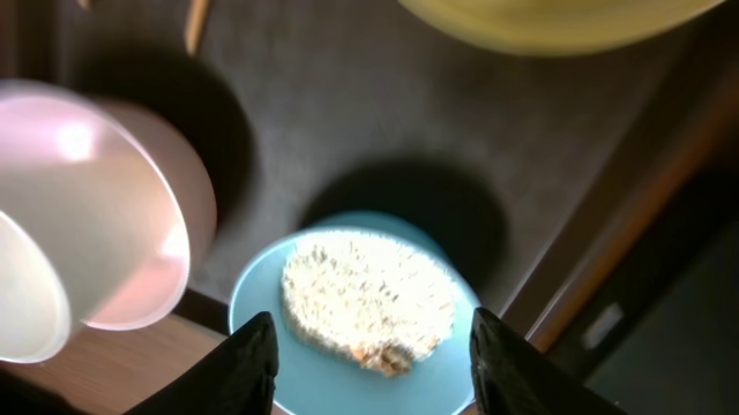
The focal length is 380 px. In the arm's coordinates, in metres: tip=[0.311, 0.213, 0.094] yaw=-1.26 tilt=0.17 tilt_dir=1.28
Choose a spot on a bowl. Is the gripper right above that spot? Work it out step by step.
Bowl: at (325, 385)
Spot straight below the gripper: (392, 221)
Error right in the picture ≈ -0.033 m
Error up in the picture ≈ -0.093 m
Picture right, in the arm's axes = (cos(yaw), sin(yaw)) = (cos(-1.26), sin(-1.26)) = (0.306, -0.952)
Picture up, in the arm's axes = (-sin(yaw), cos(yaw)) = (0.952, 0.306)
Move = error right · picture right + error up · picture up = -0.033 · (0.306, -0.952) + (-0.093) · (0.952, 0.306) = (-0.099, 0.003) m
New position = tip + move = (0.311, 0.213) + (-0.099, 0.003) = (0.212, 0.216) m
Length of the move = √((-0.099)² + 0.003²) = 0.099 m
Lined up (within 0.02 m)? 0.099 ≥ 0.02, so no
